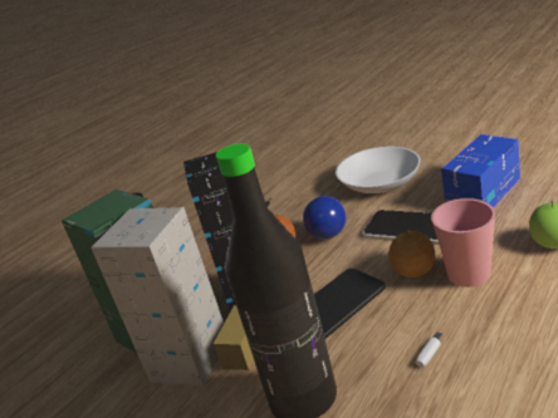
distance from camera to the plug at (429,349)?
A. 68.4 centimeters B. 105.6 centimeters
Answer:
A.
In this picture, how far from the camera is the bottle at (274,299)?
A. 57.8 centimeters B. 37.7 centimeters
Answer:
A.
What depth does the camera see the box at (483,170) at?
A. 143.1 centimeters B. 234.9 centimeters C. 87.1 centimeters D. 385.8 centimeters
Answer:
C.
